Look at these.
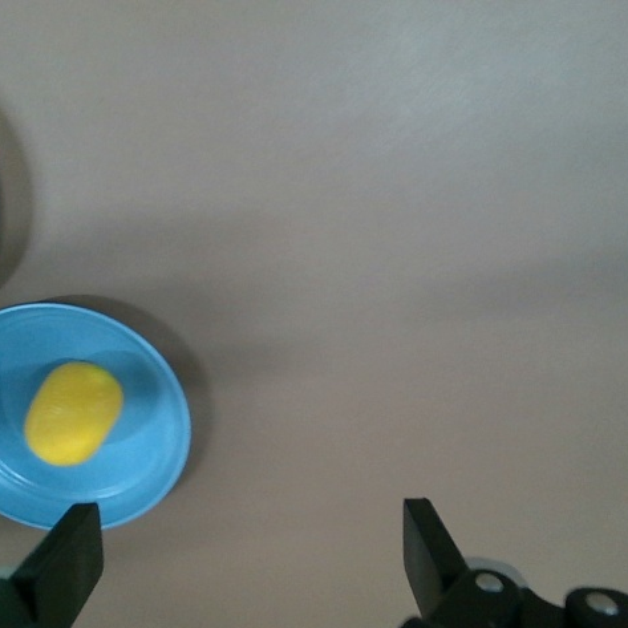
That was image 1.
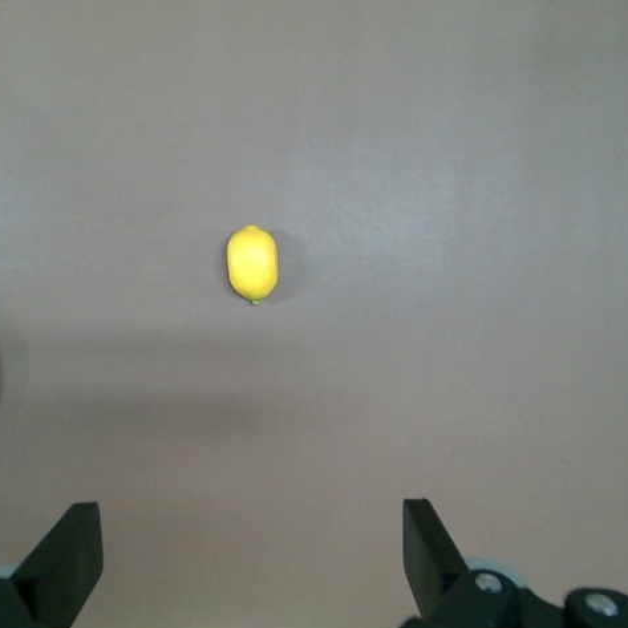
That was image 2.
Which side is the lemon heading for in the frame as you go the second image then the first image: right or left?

Left

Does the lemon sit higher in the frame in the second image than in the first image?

Yes

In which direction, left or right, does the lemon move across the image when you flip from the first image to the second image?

Right

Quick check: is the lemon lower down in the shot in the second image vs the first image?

No

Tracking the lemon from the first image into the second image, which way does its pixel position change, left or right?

Right

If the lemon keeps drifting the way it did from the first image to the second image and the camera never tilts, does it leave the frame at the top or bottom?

Top

